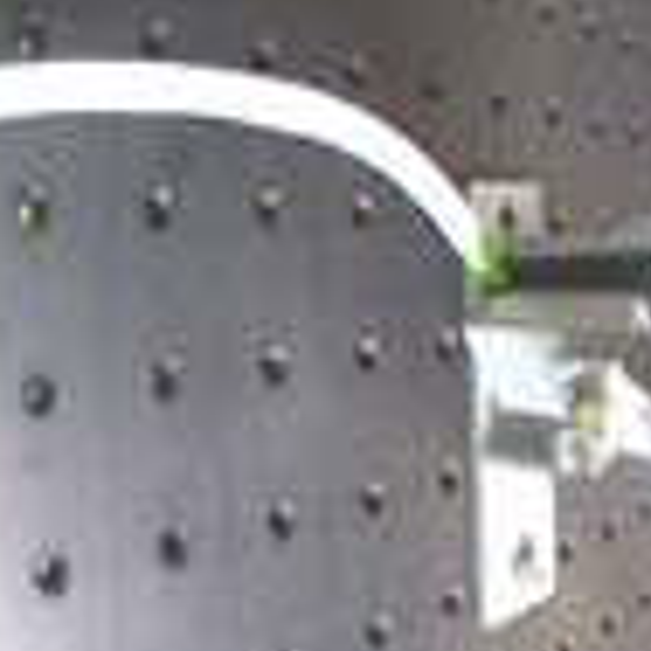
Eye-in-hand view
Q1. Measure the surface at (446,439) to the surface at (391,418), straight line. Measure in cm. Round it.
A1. Looks like 2 centimeters.

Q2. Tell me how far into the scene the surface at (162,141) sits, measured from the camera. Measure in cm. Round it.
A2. Its depth is about 14 centimeters.

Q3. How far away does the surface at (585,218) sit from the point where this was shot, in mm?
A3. I'd say 217 millimeters.

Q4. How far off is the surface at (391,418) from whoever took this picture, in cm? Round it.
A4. Around 17 centimeters.

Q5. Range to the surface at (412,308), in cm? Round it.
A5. Roughly 17 centimeters.

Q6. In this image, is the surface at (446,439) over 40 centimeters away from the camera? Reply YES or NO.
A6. NO

